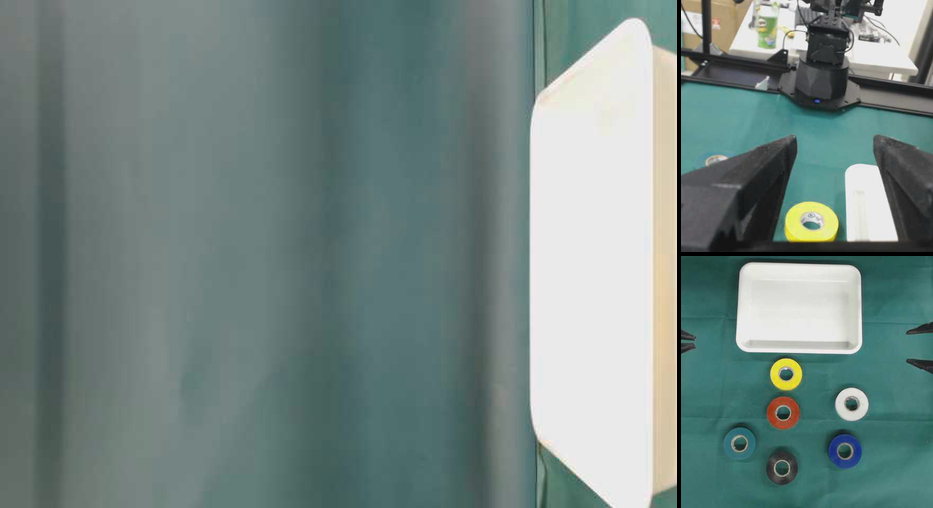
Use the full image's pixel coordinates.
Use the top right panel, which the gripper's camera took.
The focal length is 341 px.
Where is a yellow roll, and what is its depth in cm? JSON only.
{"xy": [795, 223], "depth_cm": 46.4}
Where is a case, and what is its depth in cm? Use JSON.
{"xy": [866, 210], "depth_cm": 53.2}
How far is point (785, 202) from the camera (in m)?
0.521
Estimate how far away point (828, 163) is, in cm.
62.0
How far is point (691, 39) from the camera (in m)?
2.283
